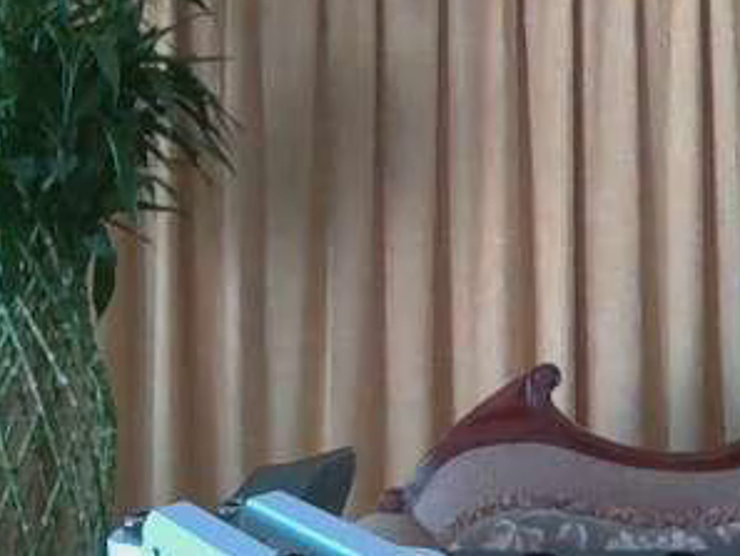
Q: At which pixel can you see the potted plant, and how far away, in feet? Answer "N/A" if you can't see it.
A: <26, 380>, 6.7 feet
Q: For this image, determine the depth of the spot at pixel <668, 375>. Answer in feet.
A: 8.2 feet
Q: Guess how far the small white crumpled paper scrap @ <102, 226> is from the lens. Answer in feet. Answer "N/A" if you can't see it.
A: N/A
